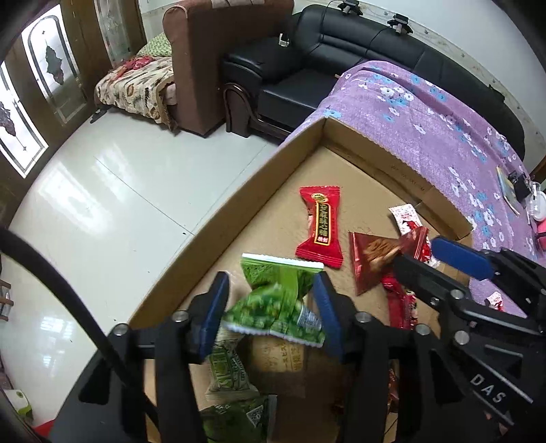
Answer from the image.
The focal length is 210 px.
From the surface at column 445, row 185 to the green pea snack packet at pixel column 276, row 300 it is 11.0 inches.
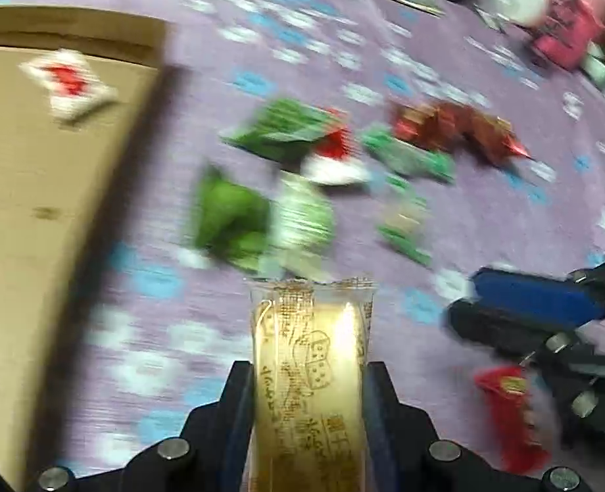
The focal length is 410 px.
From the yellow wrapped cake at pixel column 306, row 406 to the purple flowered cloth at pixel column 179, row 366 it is 3.6 inches.
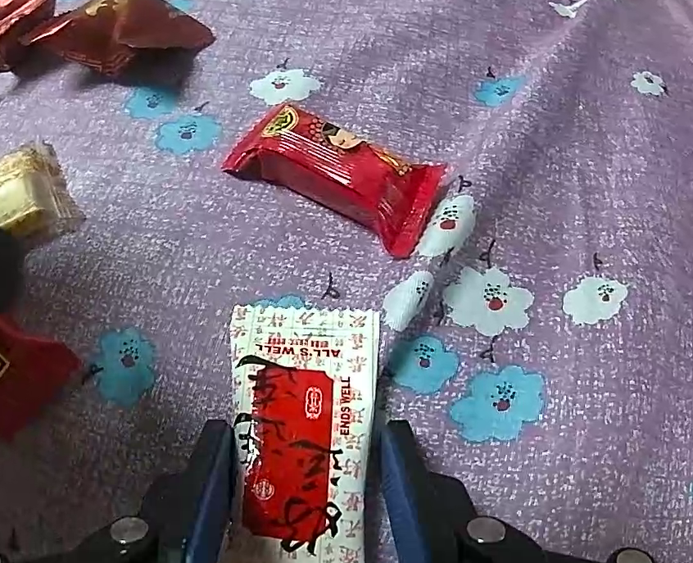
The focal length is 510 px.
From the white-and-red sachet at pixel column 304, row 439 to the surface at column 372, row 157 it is 3.4 inches.
